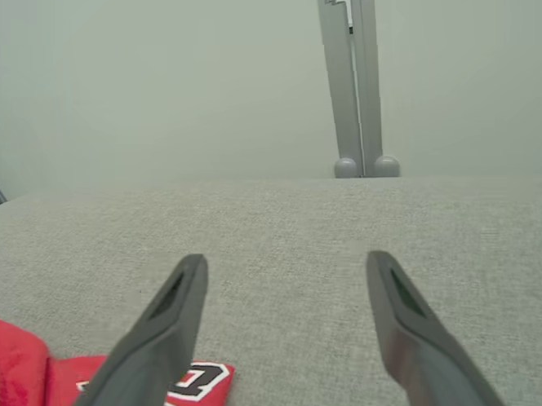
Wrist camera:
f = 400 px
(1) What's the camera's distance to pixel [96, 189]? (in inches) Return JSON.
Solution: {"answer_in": 19.1}
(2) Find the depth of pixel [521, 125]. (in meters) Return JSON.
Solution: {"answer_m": 0.553}
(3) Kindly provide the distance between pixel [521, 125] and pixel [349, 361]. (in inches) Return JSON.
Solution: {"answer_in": 19.9}
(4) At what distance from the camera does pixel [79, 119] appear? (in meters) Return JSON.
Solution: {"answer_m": 0.856}
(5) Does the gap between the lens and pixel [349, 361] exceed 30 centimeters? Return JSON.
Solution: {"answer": false}
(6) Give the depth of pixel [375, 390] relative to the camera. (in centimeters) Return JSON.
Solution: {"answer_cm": 17.4}
